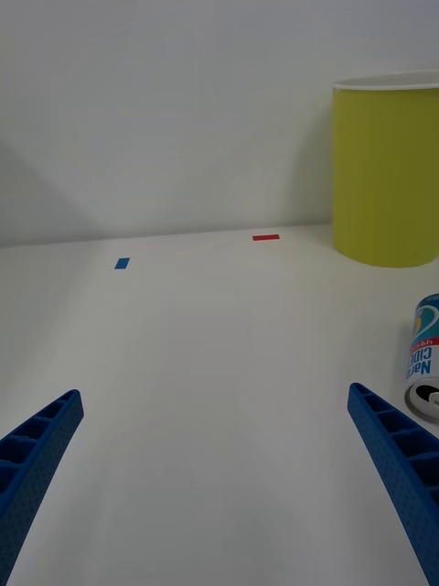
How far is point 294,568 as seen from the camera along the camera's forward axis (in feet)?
0.722

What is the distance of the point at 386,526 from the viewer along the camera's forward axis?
0.235 m

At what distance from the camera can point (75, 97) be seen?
1.787 feet

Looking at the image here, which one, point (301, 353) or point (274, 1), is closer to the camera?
point (301, 353)

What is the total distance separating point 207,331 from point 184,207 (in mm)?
304

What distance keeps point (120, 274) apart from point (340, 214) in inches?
13.62

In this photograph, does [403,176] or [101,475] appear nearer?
[101,475]

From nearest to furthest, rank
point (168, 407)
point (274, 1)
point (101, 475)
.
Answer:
1. point (101, 475)
2. point (168, 407)
3. point (274, 1)

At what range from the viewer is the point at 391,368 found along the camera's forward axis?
351 millimetres

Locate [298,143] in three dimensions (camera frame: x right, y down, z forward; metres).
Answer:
(0.130, -0.246, 0.580)

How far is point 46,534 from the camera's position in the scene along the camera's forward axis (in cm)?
24.8

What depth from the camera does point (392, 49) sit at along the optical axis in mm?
507

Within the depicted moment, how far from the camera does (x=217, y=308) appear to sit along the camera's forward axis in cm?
46.2

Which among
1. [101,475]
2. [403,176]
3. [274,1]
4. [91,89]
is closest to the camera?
[101,475]

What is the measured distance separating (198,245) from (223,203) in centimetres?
9.0

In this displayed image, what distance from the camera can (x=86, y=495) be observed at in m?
0.268

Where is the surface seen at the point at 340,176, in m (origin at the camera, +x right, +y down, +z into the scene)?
(0.169, -0.164, 0.494)

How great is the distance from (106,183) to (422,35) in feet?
1.713

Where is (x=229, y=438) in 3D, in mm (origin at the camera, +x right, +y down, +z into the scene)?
(9, 119, 299)

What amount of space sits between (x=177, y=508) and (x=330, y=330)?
24.6cm

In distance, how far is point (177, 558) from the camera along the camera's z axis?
22.9 centimetres

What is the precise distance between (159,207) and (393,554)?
1.879 feet

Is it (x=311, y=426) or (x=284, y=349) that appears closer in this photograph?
(x=311, y=426)
